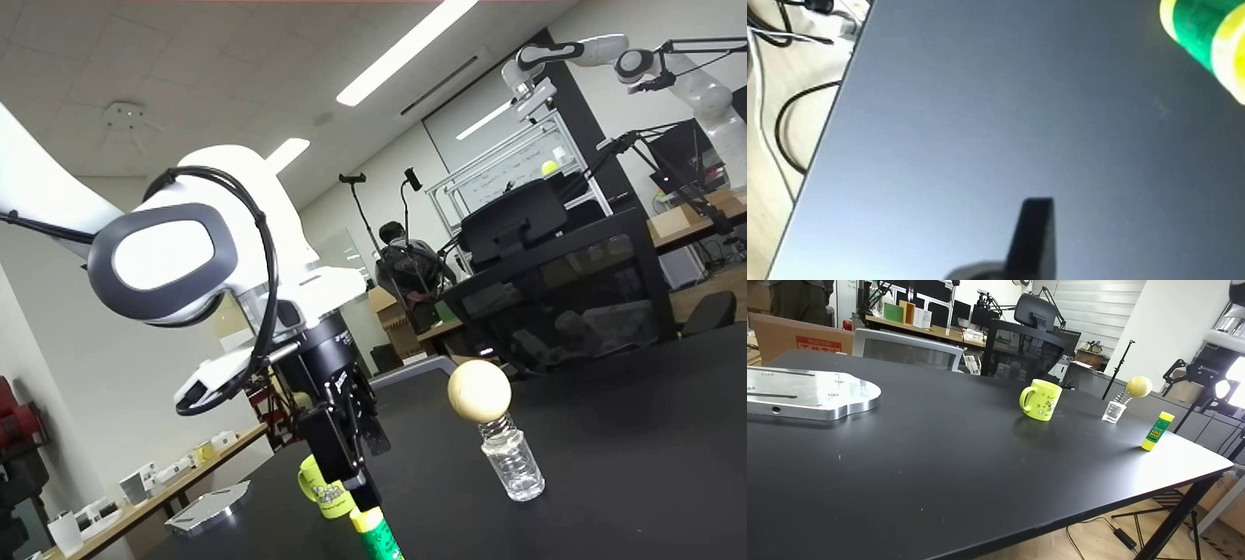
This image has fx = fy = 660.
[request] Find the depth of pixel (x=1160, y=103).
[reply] Approximately 292 mm.
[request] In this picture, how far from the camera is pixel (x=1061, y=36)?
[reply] Approximately 286 mm.
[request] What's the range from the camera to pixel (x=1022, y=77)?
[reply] Approximately 293 mm.
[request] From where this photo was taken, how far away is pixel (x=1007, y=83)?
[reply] Approximately 294 mm.
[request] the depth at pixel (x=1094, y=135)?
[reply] Approximately 298 mm.
